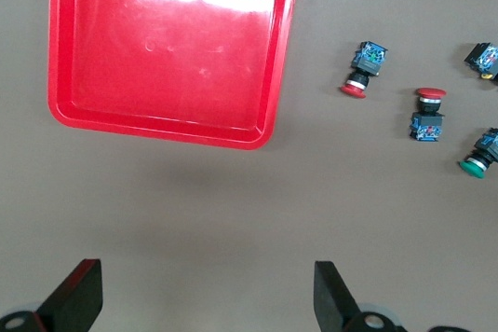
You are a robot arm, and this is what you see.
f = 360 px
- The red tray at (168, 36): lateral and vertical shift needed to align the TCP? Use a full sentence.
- The gripper is lined up with the red tray at (168, 36) once it moves 84 millimetres left and 168 millimetres up.
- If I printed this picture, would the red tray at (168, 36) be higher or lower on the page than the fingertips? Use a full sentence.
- The red tray at (168, 36) is higher in the picture.
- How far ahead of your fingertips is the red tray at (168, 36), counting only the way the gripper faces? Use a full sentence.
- Measured along the approach axis, the fingertips are short of the red tray at (168, 36) by 379 millimetres.
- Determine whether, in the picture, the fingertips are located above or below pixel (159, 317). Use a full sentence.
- The fingertips appear above pixel (159, 317) in the picture.
